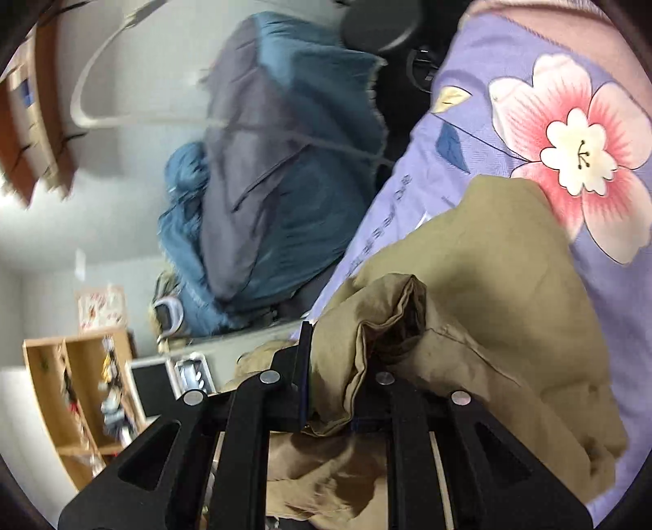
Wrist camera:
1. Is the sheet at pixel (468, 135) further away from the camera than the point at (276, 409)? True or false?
True
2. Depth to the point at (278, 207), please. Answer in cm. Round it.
Depth: 56 cm.
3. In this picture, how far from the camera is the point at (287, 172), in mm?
Approximately 475 mm.
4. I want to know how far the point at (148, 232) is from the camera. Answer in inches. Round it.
About 64 in from the camera.
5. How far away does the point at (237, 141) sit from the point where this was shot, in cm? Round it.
45 cm from the camera.
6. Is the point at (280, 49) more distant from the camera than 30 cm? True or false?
True
